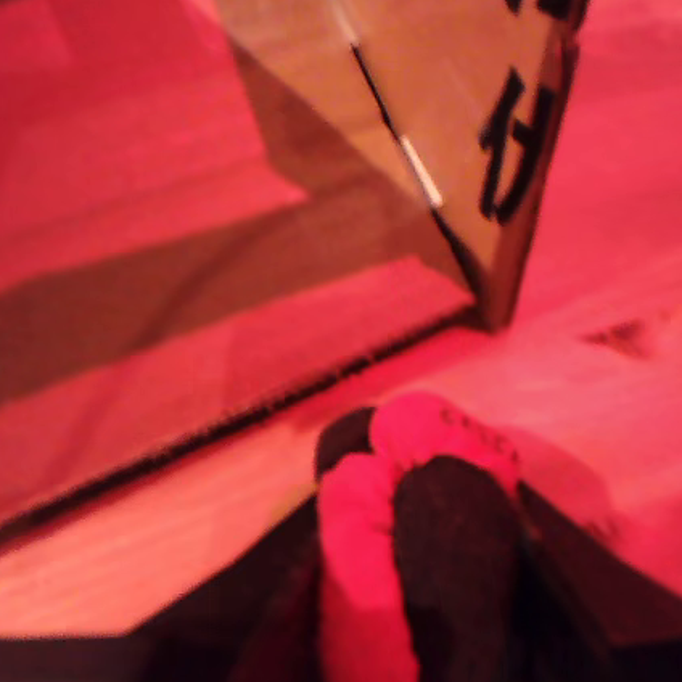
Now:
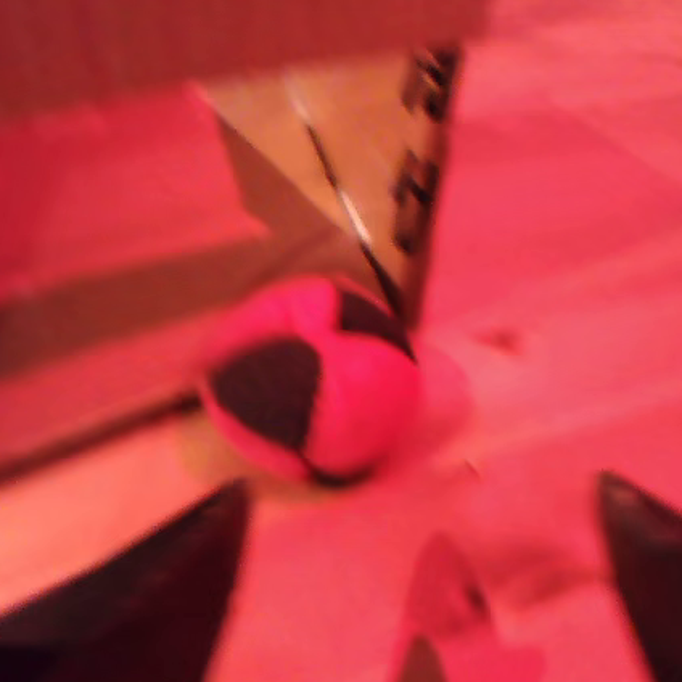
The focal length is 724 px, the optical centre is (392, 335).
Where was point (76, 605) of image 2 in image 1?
on the gripper
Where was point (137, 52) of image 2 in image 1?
out of view
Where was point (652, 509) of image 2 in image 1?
on the gripper
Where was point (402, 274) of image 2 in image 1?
moved
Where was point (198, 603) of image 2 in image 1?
on the gripper
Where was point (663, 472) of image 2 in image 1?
out of view
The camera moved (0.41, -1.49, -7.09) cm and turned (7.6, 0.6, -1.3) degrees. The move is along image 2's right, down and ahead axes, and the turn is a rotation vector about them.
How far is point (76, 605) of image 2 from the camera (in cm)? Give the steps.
In image 1: it moves with the camera, so can't triangulate
Estimated depth ≈ 8.5 cm
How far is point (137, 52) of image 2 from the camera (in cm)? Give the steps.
In image 1: out of view, so can't triangulate
Estimated depth ≈ 12.1 cm
